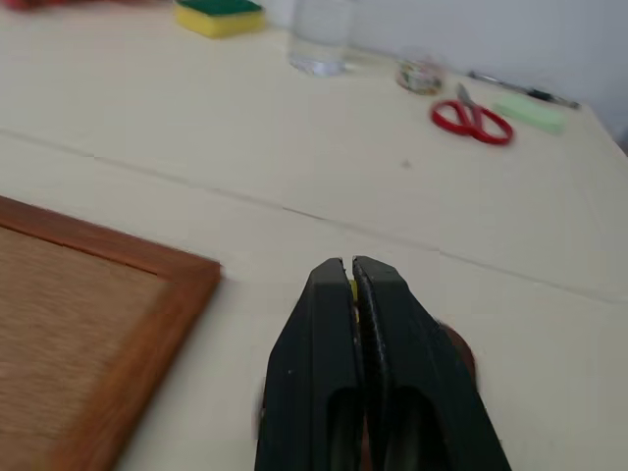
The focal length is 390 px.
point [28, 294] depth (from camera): 164 mm.
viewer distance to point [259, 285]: 201 mm.
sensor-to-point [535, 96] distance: 547 mm.
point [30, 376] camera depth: 139 mm.
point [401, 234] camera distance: 261 mm.
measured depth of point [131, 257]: 186 mm.
